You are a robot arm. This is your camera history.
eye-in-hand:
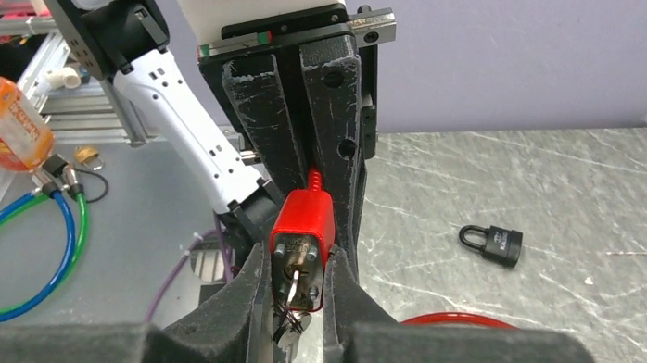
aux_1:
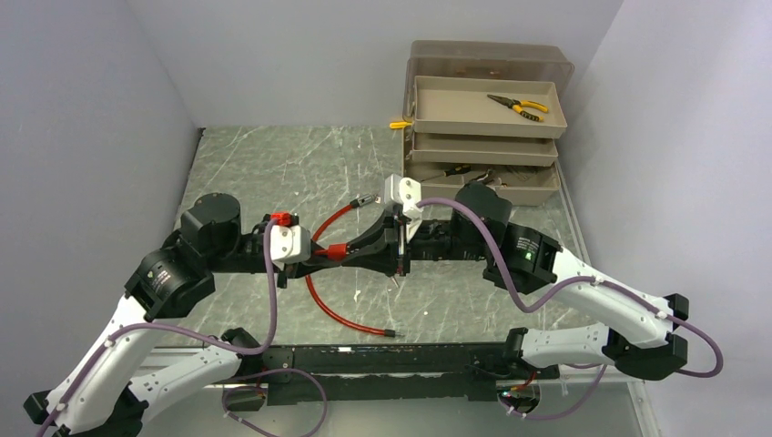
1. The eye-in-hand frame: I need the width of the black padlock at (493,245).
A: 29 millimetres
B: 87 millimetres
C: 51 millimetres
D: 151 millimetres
C
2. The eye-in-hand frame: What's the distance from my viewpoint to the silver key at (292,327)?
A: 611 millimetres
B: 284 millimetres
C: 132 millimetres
C
